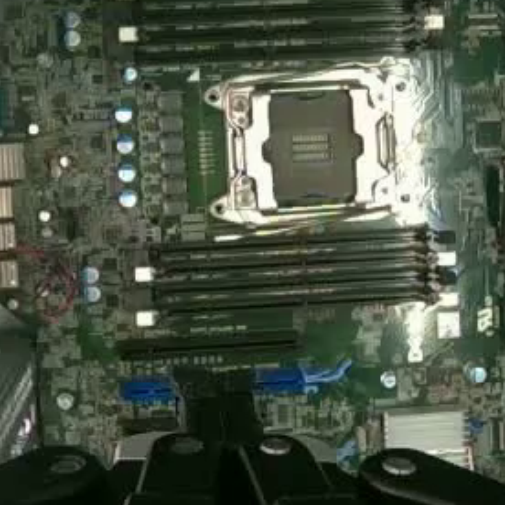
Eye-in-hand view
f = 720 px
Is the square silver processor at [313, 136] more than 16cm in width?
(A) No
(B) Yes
A
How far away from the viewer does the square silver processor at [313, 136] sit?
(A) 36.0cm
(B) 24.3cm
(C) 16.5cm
A
